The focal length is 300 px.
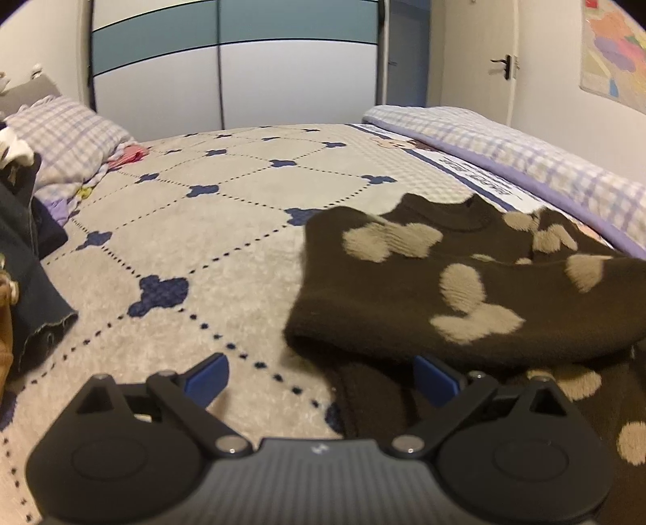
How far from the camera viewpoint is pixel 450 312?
186 mm

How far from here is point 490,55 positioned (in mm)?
1353

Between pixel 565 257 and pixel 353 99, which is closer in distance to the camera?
pixel 565 257

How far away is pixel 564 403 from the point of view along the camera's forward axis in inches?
2.57

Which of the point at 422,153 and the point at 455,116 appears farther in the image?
the point at 455,116

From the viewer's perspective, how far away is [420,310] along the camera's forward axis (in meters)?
0.183

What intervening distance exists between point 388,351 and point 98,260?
0.344 m

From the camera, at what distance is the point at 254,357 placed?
19.0cm

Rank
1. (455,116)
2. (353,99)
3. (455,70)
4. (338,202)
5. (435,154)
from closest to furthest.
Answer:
(338,202), (435,154), (455,116), (353,99), (455,70)

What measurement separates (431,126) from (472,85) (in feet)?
4.832

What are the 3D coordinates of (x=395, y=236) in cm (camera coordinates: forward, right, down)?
(24.6, 6.3, -4.1)

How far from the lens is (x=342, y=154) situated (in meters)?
0.661

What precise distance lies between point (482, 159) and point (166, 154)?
86.8cm

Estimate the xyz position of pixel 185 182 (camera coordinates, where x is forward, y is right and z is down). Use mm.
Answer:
(513, -257, -195)

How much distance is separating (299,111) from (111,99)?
108.7cm

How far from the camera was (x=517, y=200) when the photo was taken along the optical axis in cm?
46.5

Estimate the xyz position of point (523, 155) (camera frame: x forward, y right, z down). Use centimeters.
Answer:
(53.5, 47.2, -29.9)

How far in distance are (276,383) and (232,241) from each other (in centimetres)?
19.1

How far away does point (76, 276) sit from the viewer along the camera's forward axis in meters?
0.270

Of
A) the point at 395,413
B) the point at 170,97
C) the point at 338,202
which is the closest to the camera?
the point at 395,413

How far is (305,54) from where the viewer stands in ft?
4.119

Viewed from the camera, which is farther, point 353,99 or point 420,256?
point 353,99

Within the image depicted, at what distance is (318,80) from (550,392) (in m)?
1.717
